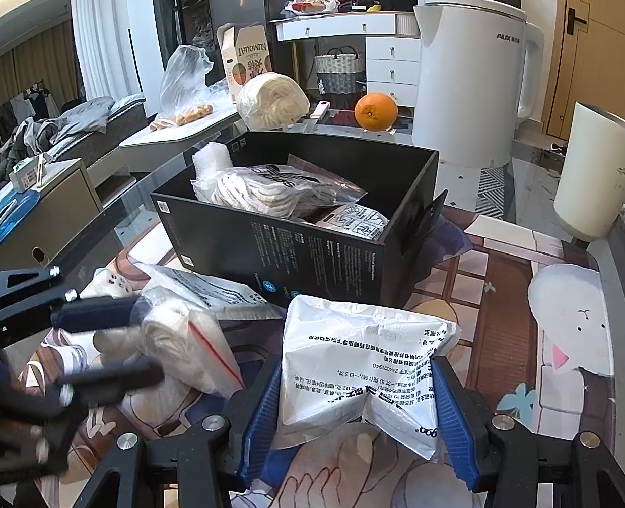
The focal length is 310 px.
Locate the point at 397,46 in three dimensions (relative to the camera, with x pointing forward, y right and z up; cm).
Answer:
(150.7, 44.6, 126.6)

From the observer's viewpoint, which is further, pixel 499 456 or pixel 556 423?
pixel 556 423

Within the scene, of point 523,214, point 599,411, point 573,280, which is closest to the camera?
point 599,411

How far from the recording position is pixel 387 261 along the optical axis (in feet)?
0.45

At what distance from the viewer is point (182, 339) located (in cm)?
12.1

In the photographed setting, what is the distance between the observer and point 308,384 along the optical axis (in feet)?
0.35

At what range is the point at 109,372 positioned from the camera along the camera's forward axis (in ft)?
0.34

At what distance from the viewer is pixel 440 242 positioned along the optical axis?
0.761 ft

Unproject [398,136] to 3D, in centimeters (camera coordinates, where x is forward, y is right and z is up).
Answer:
(42.8, 12.3, 17.8)

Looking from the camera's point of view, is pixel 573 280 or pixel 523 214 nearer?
pixel 573 280

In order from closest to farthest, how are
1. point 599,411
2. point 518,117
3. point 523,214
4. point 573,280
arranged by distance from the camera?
point 599,411 < point 573,280 < point 523,214 < point 518,117

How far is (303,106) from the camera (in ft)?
1.69

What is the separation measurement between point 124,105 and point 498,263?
203.0 centimetres

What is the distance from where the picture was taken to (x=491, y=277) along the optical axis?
0.20m

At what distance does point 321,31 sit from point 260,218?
6.746ft

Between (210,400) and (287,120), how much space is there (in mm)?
459

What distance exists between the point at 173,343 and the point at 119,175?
1982 mm

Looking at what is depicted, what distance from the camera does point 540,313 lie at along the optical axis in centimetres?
16.6

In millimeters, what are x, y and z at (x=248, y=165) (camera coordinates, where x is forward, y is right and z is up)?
(281, -62, 84)

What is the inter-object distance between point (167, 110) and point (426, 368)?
1321 mm

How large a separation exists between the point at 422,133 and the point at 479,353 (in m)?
0.31

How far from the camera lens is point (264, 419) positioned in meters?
0.09

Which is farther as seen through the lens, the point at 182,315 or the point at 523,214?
the point at 523,214
